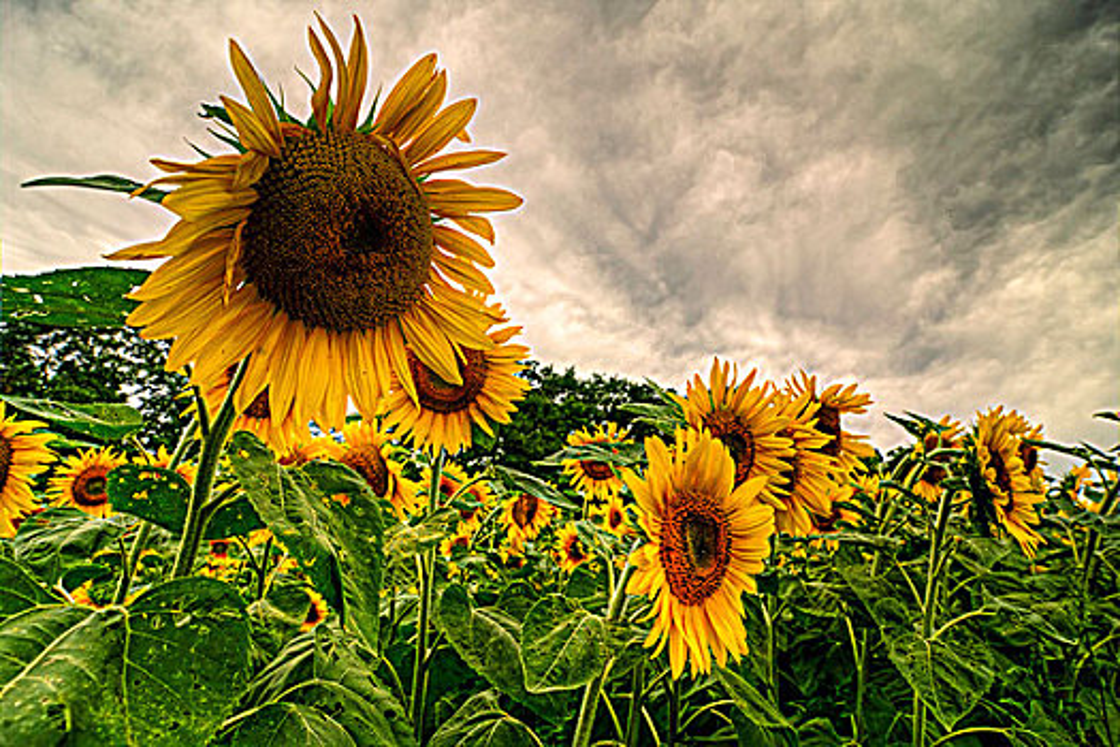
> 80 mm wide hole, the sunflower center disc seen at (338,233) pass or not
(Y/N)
N
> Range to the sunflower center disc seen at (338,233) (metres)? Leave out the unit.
0.562
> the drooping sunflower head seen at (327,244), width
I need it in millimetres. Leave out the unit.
268
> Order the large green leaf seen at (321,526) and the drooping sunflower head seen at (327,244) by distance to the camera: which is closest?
large green leaf
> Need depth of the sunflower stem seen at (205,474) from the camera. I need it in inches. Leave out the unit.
19.7
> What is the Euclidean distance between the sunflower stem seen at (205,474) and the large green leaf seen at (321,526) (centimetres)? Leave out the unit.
11.1
